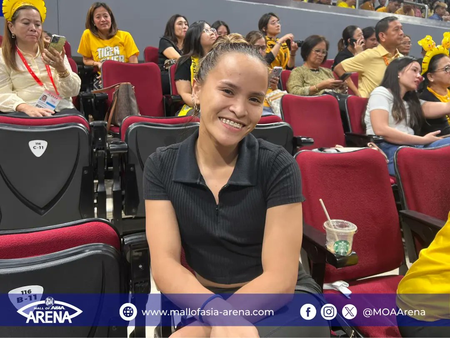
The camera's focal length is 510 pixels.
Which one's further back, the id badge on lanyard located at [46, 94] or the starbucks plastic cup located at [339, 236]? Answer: The id badge on lanyard is more distant.
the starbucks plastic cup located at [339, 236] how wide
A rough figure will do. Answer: Something like 10 centimeters.
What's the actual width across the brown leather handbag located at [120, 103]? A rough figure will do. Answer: The brown leather handbag located at [120, 103]: about 26 centimeters.
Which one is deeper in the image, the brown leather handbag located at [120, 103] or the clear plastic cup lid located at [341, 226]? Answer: The brown leather handbag.
